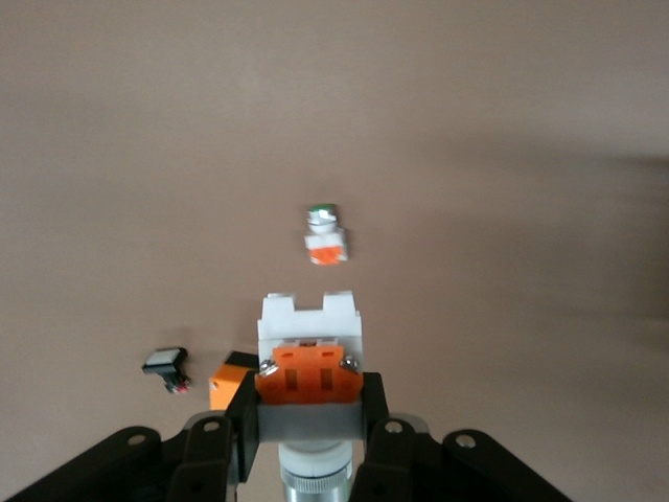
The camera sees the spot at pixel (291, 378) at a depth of 14.1 cm.
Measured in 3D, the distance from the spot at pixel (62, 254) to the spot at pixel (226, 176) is 26.1 cm.
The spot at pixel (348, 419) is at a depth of 14.3 cm.
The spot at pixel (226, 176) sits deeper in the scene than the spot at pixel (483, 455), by 35.6 cm.
